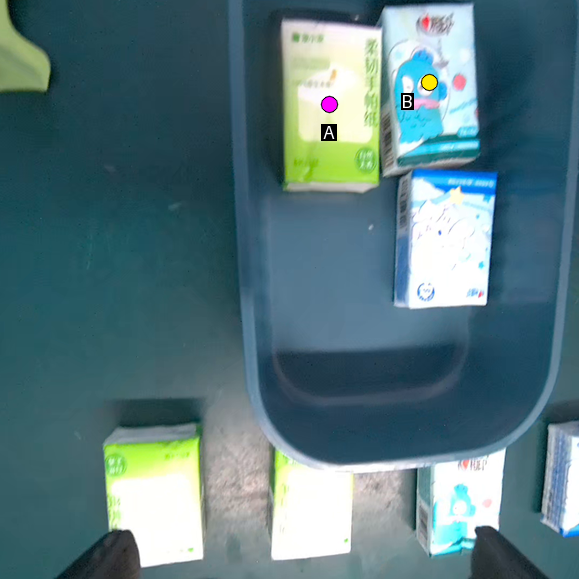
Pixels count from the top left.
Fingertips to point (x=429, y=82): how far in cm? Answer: I'd put it at 20.3 cm.
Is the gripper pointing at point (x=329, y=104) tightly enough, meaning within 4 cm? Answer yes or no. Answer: No.
